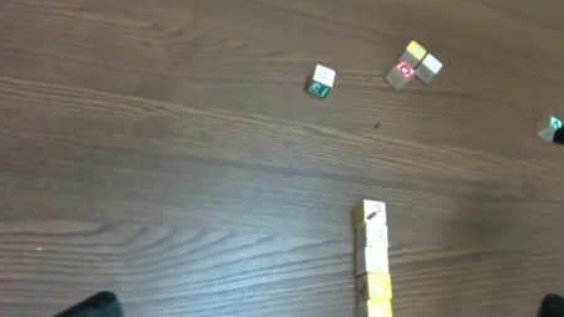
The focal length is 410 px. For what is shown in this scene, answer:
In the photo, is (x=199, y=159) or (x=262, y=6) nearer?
(x=199, y=159)

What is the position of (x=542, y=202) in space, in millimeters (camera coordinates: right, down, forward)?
(431, 72, 626)

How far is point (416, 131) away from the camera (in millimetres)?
614

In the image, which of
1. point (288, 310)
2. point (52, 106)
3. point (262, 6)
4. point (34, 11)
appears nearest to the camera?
point (288, 310)

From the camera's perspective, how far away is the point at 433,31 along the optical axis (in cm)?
72.8

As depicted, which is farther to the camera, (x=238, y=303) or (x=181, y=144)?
(x=181, y=144)

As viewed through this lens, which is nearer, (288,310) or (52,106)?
(288,310)

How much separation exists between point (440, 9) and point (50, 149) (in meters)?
0.690

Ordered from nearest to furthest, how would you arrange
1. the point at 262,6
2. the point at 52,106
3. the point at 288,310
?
the point at 288,310, the point at 52,106, the point at 262,6

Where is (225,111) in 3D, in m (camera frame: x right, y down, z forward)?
(-0.071, -0.061, 0.537)

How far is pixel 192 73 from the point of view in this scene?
0.547 meters

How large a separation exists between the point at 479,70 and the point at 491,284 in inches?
15.55

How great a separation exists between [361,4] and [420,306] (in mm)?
504

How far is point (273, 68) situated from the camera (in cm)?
58.8

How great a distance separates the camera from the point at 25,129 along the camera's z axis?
46.0cm

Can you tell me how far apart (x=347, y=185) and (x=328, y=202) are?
0.128ft

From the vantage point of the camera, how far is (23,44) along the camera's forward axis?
50.1cm

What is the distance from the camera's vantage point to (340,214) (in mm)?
517

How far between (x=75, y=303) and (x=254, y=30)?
0.419m

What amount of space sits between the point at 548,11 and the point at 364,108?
555 mm

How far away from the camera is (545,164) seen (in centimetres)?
66.5

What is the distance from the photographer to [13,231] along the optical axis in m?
0.414

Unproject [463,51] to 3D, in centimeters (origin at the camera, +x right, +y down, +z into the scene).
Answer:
(33.9, -20.0, 72.9)
